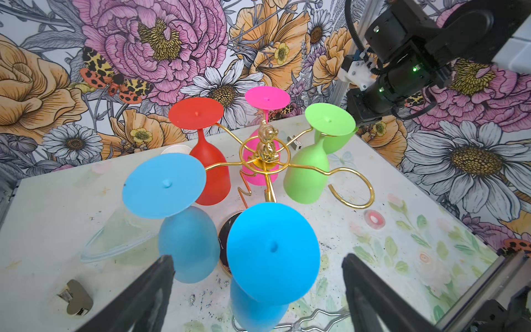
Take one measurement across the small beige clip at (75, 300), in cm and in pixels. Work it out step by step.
Real size ≈ 6.0 cm
Edges: (65, 287), (85, 313)
Apparent size = sqrt((85 - 65)^2 + (313 - 287)^2) = 33 px
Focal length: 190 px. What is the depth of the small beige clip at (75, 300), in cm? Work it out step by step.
Distance = focal length * real size / apparent size = 190 * 6.0 / 33 = 34.5 cm
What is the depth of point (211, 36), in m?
0.527
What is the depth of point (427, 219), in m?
0.543
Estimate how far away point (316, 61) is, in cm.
73.7
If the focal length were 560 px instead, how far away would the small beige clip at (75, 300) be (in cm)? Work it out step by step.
Distance = focal length * real size / apparent size = 560 * 6.0 / 33 = 101.8 cm
